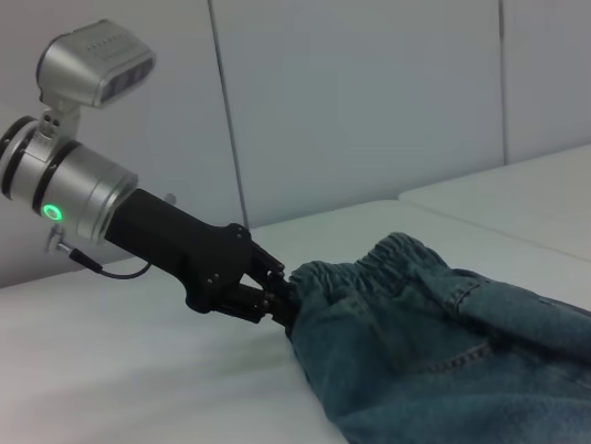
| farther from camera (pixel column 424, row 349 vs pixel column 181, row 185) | Pixel column 181, row 185 |
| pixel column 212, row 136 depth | 75.5 centimetres |
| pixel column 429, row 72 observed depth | 81.9 centimetres |
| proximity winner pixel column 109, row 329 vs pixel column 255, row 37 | Pixel column 109, row 329 |
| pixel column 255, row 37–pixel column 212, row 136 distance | 11.9 centimetres |
